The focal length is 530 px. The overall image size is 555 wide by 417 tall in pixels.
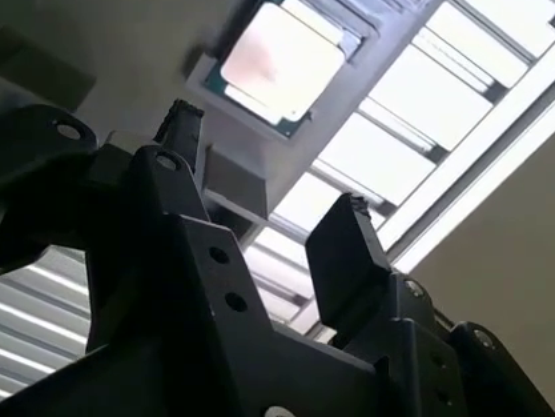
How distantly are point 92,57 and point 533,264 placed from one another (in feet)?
4.550

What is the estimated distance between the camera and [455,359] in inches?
3.92

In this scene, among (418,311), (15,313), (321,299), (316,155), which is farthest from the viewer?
(15,313)

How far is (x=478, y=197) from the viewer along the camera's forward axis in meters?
0.286

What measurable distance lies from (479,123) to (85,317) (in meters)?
0.250

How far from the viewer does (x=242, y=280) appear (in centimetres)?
8.4

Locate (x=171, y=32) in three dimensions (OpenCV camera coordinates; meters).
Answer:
(-0.046, -0.076, 0.222)

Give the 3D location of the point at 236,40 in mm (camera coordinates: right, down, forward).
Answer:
(-17, -69, 213)

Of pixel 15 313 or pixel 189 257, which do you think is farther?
pixel 15 313

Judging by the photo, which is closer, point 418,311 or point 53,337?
point 418,311

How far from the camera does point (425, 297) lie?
0.404 ft

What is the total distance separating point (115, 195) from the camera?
0.336 ft

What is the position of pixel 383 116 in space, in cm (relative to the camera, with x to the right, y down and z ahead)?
(5.2, -4.5, 26.0)

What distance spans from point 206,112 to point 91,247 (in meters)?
0.151

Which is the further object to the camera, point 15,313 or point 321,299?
point 15,313

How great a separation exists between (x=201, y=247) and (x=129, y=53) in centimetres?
16.7

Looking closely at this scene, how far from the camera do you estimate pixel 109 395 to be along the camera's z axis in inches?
2.57

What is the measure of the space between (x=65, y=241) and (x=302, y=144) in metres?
0.169

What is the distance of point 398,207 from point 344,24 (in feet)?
0.363

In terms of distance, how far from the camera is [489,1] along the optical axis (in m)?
0.231

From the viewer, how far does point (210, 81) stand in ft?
0.733

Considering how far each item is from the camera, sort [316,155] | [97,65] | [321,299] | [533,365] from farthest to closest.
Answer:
1. [533,365]
2. [316,155]
3. [97,65]
4. [321,299]

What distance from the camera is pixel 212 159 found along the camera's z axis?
0.246 m
